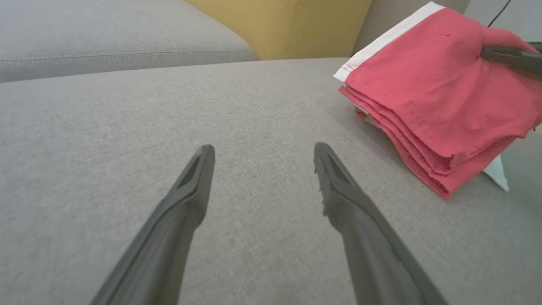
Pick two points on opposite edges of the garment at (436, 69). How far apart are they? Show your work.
Actual span ≈ 15.8 cm
Edges: (400, 23), (501, 151)
Span in the image = √((501 − 400)² + (151 − 23)²) = 163 px
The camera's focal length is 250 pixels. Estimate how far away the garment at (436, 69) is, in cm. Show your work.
Distance = focal length × actual span / span in the image = 250 × 15.8 / 163 = 24.2 cm
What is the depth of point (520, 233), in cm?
21.7
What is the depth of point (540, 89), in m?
0.21
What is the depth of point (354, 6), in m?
0.68
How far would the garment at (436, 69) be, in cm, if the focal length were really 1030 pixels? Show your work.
Distance = focal length × actual span / span in the image = 1030 × 15.8 / 163 = 99.8 cm
